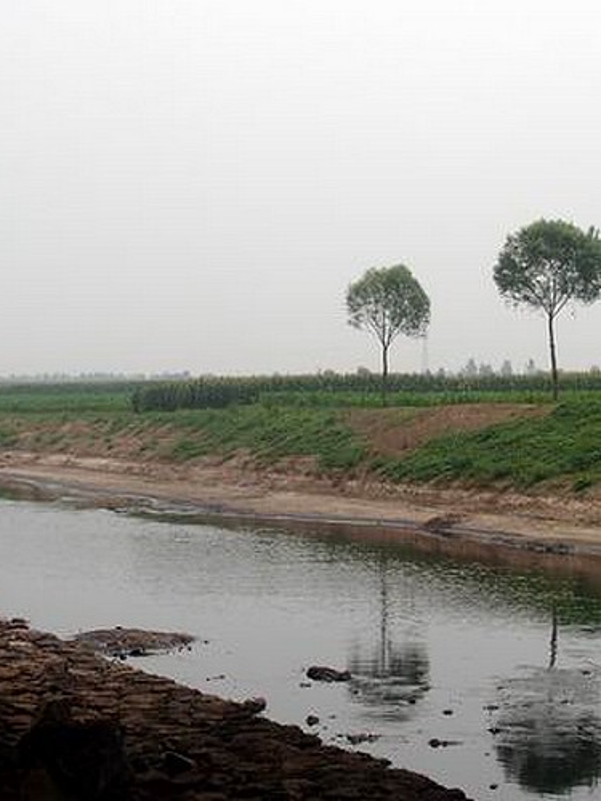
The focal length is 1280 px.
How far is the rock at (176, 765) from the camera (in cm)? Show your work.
Opposite edges: (161, 758), (193, 771)
Real size ≈ 34.1 cm
Size in pixels = √((193 - 161)² + (771 - 758)²) = 35 px
Distance = focal length · real size / size in pixels = 1280 · 34.1 / 35 = 1247.1 cm
